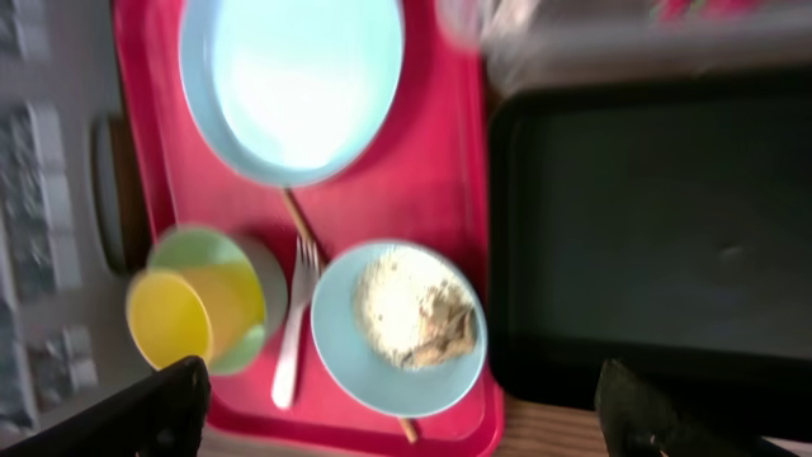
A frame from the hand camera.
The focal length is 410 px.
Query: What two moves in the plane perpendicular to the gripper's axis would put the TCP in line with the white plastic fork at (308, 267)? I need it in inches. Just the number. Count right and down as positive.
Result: -3.0, 3.7
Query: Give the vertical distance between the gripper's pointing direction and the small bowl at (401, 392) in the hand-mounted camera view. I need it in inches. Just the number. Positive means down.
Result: 6.4
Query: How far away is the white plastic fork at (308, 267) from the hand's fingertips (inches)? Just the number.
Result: 9.7
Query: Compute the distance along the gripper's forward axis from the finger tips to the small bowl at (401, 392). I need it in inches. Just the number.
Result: 5.9
